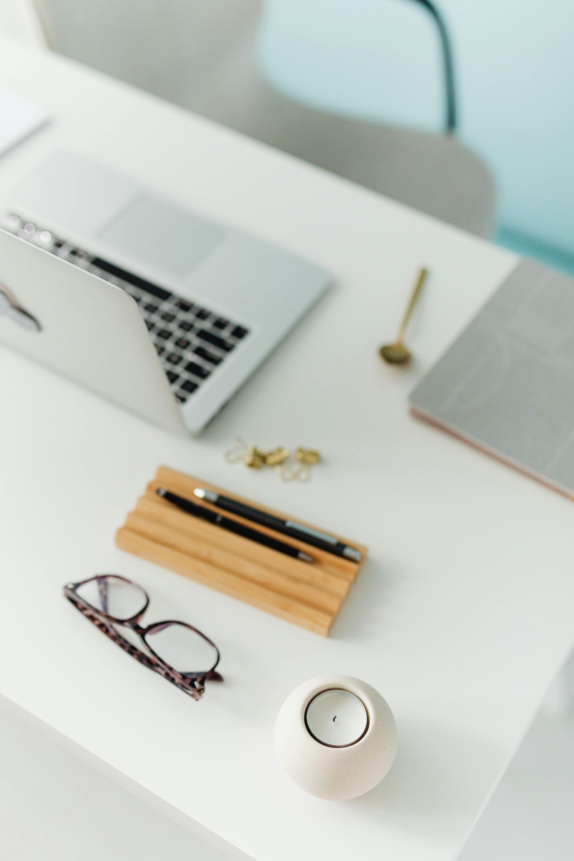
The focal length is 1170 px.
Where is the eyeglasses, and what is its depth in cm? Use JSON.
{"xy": [153, 638], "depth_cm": 87.4}
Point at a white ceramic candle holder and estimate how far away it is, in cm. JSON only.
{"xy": [336, 737], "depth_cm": 78.1}
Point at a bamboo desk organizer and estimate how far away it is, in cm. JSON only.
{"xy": [237, 556], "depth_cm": 90.0}
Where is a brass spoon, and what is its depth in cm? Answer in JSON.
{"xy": [398, 346], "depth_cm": 104.1}
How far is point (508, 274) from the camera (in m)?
1.10
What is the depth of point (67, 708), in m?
0.84
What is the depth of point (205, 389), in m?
1.00
